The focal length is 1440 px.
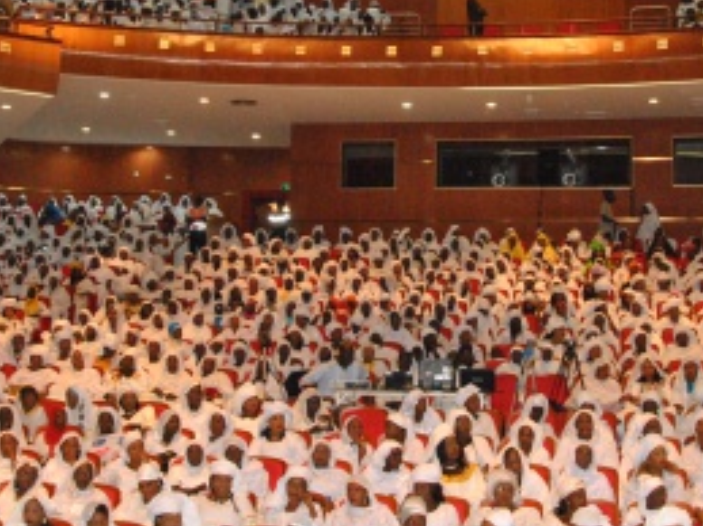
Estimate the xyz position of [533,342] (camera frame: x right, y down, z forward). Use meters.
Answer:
(1.66, 0.73, 13.12)

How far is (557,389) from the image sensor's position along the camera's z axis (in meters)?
11.8

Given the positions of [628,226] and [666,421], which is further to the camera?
[628,226]

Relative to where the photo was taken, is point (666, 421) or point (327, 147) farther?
point (327, 147)

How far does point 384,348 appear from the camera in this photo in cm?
1322

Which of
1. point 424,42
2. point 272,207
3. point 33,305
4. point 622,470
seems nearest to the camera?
point 622,470

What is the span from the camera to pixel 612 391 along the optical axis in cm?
1166

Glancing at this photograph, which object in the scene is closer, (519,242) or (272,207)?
(519,242)

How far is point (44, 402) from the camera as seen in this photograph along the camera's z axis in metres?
11.0

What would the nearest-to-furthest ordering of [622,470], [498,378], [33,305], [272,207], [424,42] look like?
[622,470]
[498,378]
[33,305]
[424,42]
[272,207]

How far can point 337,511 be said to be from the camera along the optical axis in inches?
324

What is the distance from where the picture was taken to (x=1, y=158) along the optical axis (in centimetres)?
2476

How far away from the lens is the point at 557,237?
22.0 meters

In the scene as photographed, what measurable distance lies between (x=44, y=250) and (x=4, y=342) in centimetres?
559

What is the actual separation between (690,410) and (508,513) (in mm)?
3758

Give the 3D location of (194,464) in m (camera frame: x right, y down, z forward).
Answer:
(-0.96, 1.23, 8.95)

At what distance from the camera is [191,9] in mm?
20890

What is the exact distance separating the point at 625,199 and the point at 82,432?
13116mm

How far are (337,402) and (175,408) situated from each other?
4.72 ft

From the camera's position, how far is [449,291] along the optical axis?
51.6 ft

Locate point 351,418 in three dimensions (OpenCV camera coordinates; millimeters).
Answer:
(3, 1032, 9631)

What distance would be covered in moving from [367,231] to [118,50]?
4.95 metres

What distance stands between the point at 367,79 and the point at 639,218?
187 inches
